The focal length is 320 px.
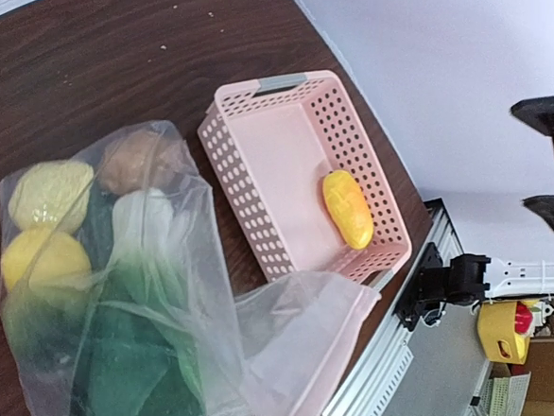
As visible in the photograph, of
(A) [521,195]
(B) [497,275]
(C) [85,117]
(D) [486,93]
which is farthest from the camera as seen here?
(A) [521,195]

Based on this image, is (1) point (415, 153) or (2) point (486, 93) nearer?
(2) point (486, 93)

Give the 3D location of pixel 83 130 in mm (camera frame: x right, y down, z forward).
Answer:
(-214, -88, 302)

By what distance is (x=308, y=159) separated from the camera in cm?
46.9

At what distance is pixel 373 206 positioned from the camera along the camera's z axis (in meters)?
0.460

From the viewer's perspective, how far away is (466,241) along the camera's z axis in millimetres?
700

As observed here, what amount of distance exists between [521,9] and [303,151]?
0.461 meters

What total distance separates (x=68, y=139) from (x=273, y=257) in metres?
0.261

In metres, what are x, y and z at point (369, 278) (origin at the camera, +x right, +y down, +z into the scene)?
(0.140, 0.107, 0.462)

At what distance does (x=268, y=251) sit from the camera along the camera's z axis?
33.7cm

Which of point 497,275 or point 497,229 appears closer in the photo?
point 497,275

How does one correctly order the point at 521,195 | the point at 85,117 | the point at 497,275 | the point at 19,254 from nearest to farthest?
the point at 19,254
the point at 85,117
the point at 497,275
the point at 521,195

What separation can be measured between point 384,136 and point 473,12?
30.6cm

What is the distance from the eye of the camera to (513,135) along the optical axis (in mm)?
491

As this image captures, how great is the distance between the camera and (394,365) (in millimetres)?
495

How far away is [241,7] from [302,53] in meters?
0.136

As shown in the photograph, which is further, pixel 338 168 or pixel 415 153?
pixel 415 153

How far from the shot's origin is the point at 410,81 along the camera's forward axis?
571 mm

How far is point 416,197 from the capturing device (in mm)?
635

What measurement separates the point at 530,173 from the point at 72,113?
774mm

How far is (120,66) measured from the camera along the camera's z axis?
337mm

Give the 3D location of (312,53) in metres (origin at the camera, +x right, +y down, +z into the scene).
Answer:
(0.064, -0.286, 0.540)

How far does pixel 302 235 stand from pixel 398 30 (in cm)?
43.9
